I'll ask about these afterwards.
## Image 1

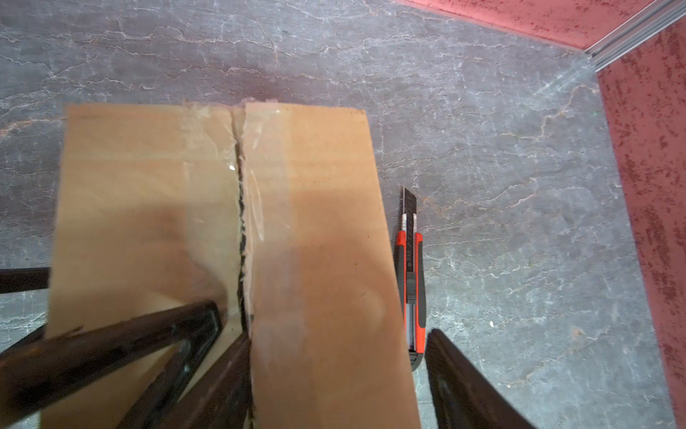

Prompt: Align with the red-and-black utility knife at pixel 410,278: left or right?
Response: right

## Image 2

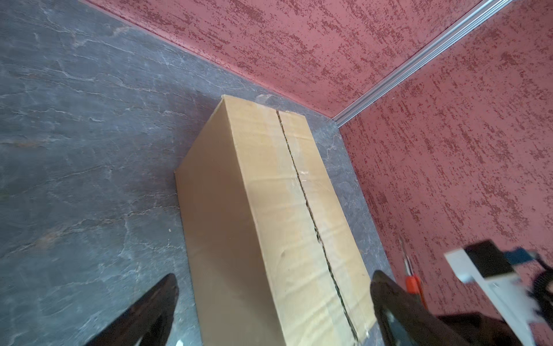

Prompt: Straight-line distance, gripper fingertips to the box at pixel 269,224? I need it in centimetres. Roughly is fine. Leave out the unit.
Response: 6

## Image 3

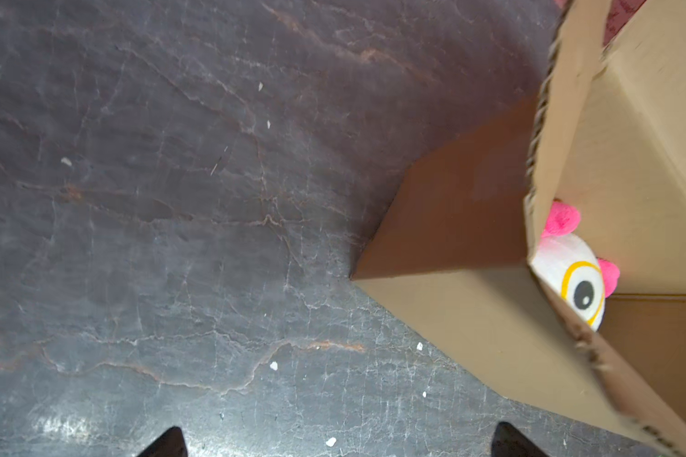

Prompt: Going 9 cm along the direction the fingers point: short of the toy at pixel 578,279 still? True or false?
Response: True.

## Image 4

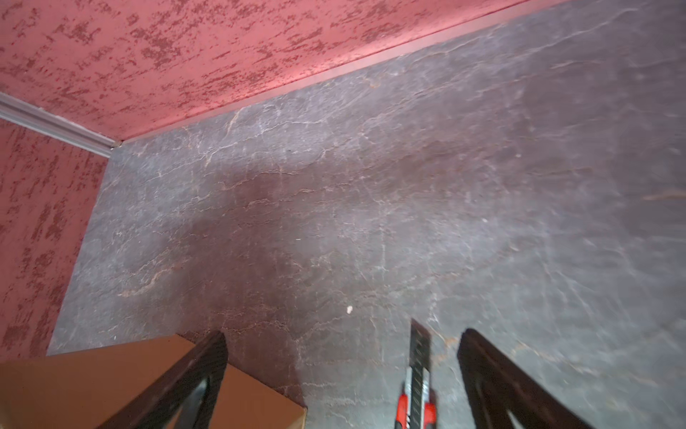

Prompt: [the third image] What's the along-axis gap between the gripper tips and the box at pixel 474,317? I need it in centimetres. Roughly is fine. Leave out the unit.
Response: 10

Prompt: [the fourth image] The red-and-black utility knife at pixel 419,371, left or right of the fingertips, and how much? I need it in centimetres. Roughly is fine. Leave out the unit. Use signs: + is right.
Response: 7

